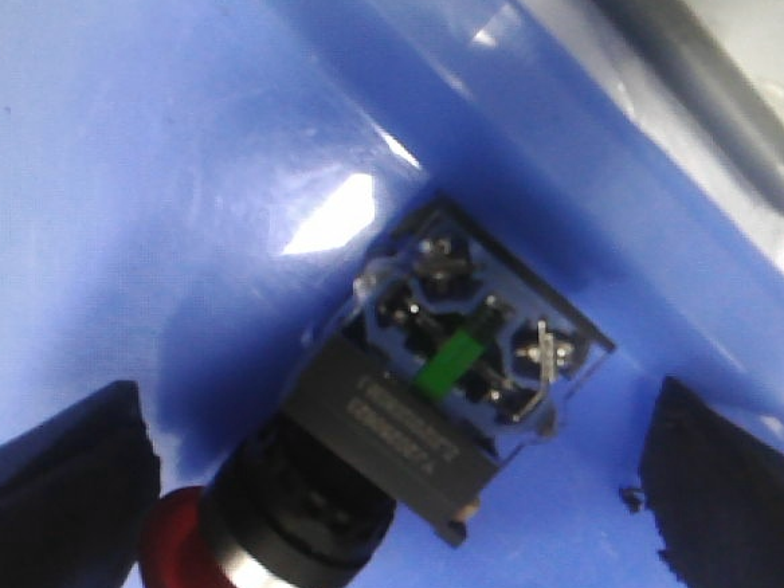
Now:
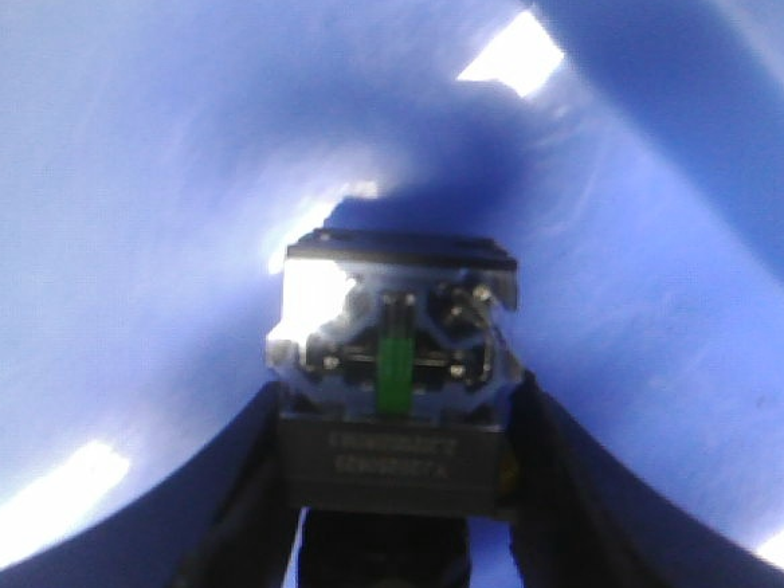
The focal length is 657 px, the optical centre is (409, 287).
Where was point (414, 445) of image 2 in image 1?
moved
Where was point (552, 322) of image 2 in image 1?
hidden
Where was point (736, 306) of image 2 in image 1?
hidden
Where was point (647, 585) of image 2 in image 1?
on the gripper
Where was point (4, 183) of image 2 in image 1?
out of view
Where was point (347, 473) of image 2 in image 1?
moved
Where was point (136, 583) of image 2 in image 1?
on the gripper
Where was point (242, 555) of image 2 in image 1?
on the gripper
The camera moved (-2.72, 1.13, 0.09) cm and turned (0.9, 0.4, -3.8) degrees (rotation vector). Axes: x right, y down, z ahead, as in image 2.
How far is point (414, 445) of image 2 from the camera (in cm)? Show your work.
Same point in image 1: it moved, so can't triangulate
Depth ~ 10.0 cm
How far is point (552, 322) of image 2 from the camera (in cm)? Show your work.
Same point in image 1: hidden, so can't triangulate
Depth ~ 12.8 cm
